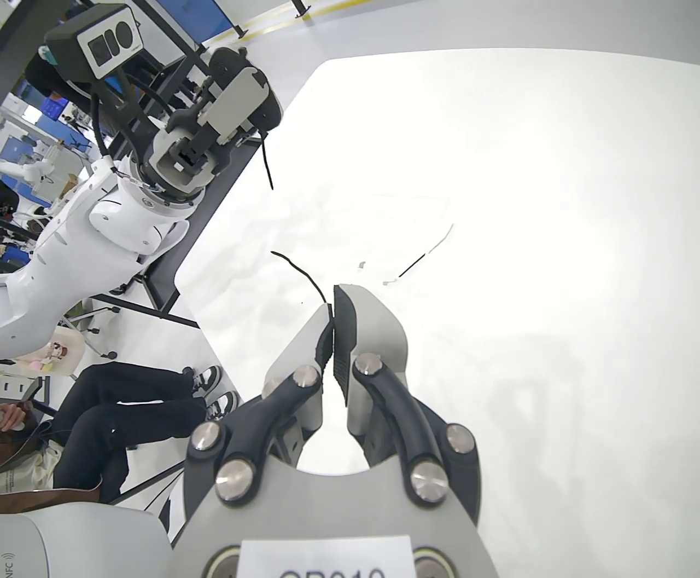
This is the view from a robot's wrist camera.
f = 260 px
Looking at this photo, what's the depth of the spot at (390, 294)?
Around 30 cm
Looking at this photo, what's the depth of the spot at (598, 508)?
Around 16 cm
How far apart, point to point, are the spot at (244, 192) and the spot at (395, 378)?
Around 55 cm
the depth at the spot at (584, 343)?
Around 20 cm
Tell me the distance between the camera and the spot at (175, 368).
Around 132 cm
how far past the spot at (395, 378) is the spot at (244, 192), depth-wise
Around 46 cm
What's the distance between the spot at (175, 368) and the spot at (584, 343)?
Around 156 cm
